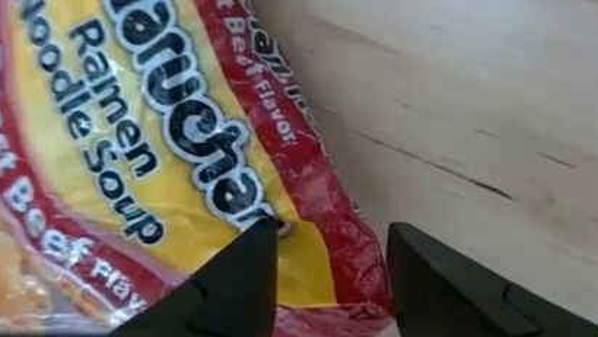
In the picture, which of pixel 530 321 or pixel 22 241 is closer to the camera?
pixel 530 321

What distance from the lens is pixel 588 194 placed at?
0.100 metres

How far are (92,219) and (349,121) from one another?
0.066 metres

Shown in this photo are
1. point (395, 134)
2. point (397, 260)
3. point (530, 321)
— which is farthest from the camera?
point (395, 134)

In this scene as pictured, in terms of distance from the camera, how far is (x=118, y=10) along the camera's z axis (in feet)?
0.338

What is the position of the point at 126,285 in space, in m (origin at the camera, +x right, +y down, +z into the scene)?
(-0.039, 0.026, 0.106)

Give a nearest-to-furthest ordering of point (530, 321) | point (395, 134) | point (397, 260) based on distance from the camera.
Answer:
point (530, 321) < point (397, 260) < point (395, 134)

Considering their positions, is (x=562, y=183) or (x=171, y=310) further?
(x=562, y=183)

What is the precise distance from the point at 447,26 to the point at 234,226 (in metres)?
0.066

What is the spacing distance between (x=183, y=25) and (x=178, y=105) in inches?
0.71

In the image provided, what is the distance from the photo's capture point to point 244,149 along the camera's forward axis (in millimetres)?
97

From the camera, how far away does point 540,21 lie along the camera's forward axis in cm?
10.0

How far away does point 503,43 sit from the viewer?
10.3cm

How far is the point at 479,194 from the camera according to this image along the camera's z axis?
4.34 inches

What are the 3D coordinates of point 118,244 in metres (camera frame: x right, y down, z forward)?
(-0.040, 0.017, 0.104)

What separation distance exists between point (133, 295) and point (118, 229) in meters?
0.016

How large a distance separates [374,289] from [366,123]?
0.044m

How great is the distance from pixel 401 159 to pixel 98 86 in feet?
0.237

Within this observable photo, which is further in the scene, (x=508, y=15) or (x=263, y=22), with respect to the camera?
(x=263, y=22)

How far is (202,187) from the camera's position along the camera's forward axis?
9.8 centimetres

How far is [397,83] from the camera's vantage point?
11.5 centimetres

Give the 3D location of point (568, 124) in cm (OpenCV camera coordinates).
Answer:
(5.7, -0.9, 10.0)

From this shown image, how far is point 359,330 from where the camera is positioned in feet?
0.314
